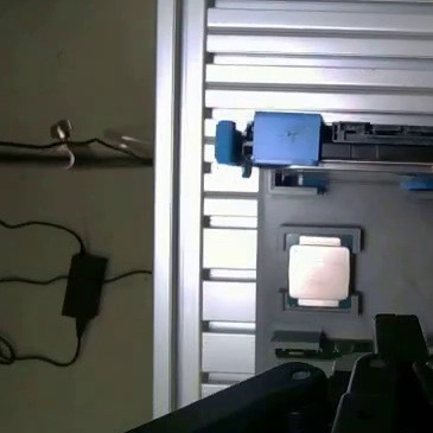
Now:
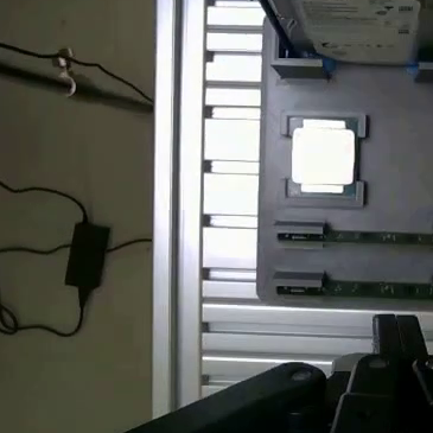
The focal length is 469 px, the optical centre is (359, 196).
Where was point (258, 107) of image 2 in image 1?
[255, 216]
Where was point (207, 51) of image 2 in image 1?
[204, 163]
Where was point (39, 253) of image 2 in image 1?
[37, 283]
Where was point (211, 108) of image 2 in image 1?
[209, 217]
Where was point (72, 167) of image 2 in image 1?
[70, 199]
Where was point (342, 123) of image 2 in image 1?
[337, 241]
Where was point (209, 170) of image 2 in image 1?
[208, 276]
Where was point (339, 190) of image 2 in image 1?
[335, 304]
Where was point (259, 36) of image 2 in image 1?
hidden
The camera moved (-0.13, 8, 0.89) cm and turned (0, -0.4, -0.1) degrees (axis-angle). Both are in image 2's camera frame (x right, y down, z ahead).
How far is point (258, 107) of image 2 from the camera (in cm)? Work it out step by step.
Same point in image 1: (255, 216)
Lens distortion: small
Without the rotation = (255, 216) rotated by (0, 0.4, 0.1) degrees = (258, 216)
Shift in y = 216 - 107 = 109 px
Pixels from centre = 216 - 196 = 20 px
Depth = (focal length * move down - pixels from centre * move ahead) / shift = (469 * 8 - 20 * 0.89) / 109 = (3752 - 17.8) / 109 = 3734.2 / 109 = 34.3 cm
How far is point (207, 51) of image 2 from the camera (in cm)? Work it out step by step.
Same point in image 1: (204, 163)
Lens distortion: small
Without the rotation = (204, 163) rotated by (0, 0.4, 0.1) degrees = (208, 163)
Shift in y = 163 - 51 = 112 px
Pixels from centre = 163 - 196 = -33 px
Depth = (focal length * move down - pixels from centre * move ahead) / shift = (469 * 8 - (-33) * 0.89) / 112 = (3752 - (-29.37)) / 112 = 3781.37 / 112 = 33.8 cm
